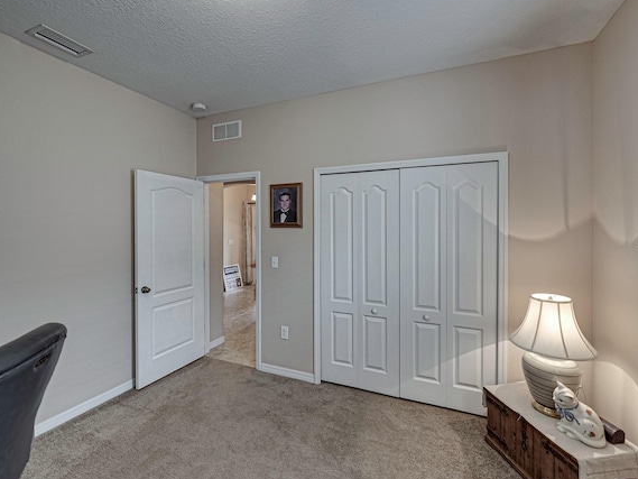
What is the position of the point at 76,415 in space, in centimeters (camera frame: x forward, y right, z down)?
(240, -188, 137)

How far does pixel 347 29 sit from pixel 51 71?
7.09 feet

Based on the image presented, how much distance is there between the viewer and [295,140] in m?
3.05

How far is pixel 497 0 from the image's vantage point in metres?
1.79

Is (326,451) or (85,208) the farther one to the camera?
(85,208)

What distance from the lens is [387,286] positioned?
8.81ft

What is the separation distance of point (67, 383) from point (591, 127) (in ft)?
13.9

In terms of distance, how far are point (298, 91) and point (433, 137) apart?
4.23ft

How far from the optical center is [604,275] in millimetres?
1990

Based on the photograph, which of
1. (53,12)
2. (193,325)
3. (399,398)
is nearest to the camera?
(53,12)

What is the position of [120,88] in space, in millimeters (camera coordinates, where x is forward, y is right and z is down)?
(2784, -1764, -1344)

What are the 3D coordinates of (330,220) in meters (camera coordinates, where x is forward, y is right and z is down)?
(2.89, 0.10, -0.18)

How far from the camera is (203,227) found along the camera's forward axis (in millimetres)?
3549

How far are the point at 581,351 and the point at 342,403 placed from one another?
171 cm

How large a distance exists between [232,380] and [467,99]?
3.21 meters

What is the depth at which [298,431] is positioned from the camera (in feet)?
7.30

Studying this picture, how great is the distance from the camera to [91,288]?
256 centimetres

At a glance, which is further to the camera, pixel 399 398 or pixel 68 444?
pixel 399 398

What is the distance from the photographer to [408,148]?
2.62 metres

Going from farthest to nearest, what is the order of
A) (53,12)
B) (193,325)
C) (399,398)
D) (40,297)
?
(193,325)
(399,398)
(40,297)
(53,12)

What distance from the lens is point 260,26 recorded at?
1.99 metres

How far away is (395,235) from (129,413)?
2578 millimetres

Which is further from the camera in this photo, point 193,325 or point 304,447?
point 193,325
